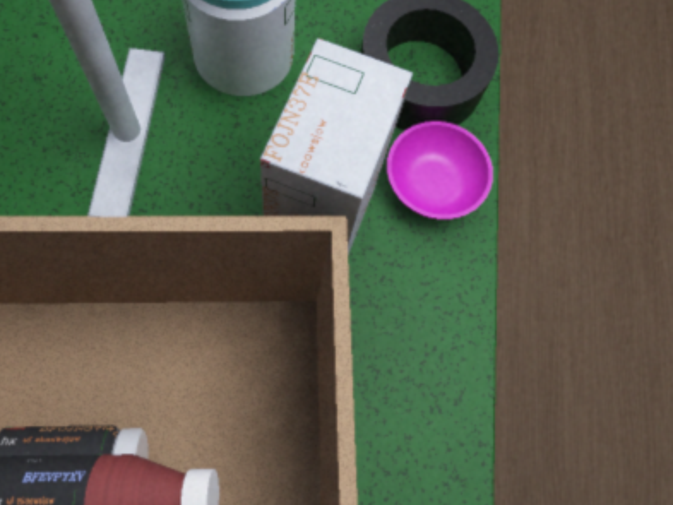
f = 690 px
Which is nearer to the camera, would you say: the bowl at pixel x=439, y=170 or the box at pixel x=333, y=136?
Depth-wise, of the bowl at pixel x=439, y=170 and the box at pixel x=333, y=136, the nearer is the box.
How much farther off is point x=492, y=71 than the jar at pixel x=238, y=0? I need it in cm.
Depth-wise, point x=492, y=71 exceeds the jar at pixel x=238, y=0 by 9.5 centimetres.
how far is it the box at pixel x=333, y=136 to the jar at pixel x=238, y=0
I need it in cm.
A string stretched from the box at pixel x=333, y=136 to the jar at pixel x=238, y=0 would measure 15.7 centimetres.
the depth at point x=223, y=317? I need it in cm.
The depth of point x=223, y=317 is 53.5 centimetres.
Which object lies further away from the lens, point x=447, y=95 or point x=375, y=79?
Of the two, point x=447, y=95 and point x=375, y=79, the farther is point x=447, y=95.
Work out how far point x=291, y=332 is from the camera's viewpoint. I need it in cm.
The distance from the camera to point x=291, y=332 is 53.6 centimetres.
Please tell me the depth of point x=488, y=166 as seen from the camera. I need it in cm.
The depth at point x=488, y=166 is 56.4 centimetres.
